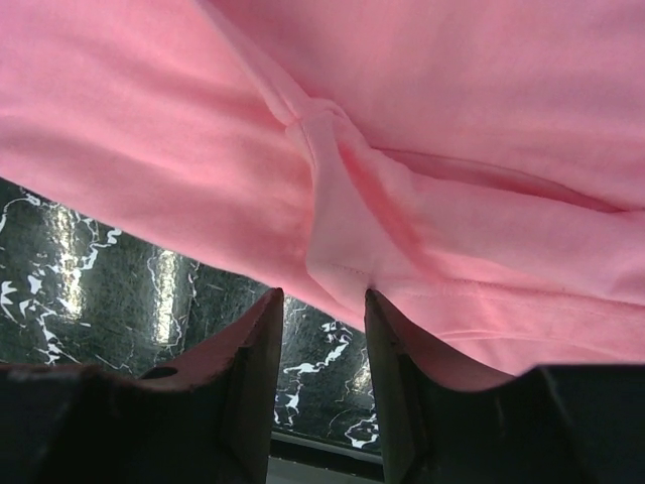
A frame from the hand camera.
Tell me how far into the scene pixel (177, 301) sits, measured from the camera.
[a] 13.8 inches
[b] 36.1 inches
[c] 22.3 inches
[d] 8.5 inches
d
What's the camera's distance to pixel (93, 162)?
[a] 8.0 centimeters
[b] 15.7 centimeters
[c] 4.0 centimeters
b
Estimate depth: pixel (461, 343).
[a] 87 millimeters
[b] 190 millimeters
b
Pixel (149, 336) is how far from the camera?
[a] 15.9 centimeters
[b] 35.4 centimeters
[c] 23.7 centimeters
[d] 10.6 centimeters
c
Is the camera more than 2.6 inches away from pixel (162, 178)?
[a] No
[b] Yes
b
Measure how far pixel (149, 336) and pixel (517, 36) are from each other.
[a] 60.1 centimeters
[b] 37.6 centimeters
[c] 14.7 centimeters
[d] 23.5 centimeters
d
